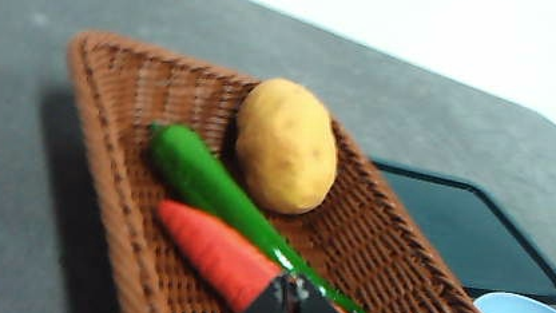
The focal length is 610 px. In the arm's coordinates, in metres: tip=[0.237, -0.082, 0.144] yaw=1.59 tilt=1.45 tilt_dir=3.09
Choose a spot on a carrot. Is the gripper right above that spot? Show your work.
Carrot: pixel (217, 253)
Spot straight below the gripper: below the image
Error right in the image ≈ 0.011 m
Error up in the image ≈ 0.137 m
Image right, in the arm's axes = (cos(yaw), sin(yaw)) = (cos(1.59), sin(1.59)) = (-0.019, 1.000)
Image up, in the arm's axes = (-sin(yaw), cos(yaw)) = (-1.000, -0.019)
Move = error right * image right + error up * image up = 0.011 * (-0.019, 1.000) + 0.137 * (-1.000, -0.019) = (-0.137, 0.008) m
New position = tip + move = (0.237, -0.082) + (-0.137, 0.008) = (0.100, -0.074) m
Distance to move = sqrt((-0.137)^2 + 0.008^2) = 0.137 m
Lined up (within 0.02 m)? 0.137 >= 0.02, so no
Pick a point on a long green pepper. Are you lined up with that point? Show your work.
Long green pepper: pixel (207, 186)
Spot straight below the gripper: below the image
Error right in the image ≈ -0.002 m
Error up in the image ≈ 0.189 m
Image right, in the arm's axes = (cos(yaw), sin(yaw)) = (cos(1.59), sin(1.59)) = (-0.019, 1.000)
Image up, in the arm's axes = (-sin(yaw), cos(yaw)) = (-1.000, -0.019)
Move = error right * image right + error up * image up = -0.002 * (-0.019, 1.000) + 0.189 * (-1.000, -0.019) = (-0.189, -0.006) m
New position = tip + move = (0.237, -0.082) + (-0.189, -0.006) = (0.048, -0.088) m
Distance to move = sqrt((-0.189)^2 + (-0.006)^2) = 0.189 m
Lined up (within 0.02 m)? 0.189 >= 0.02, so no
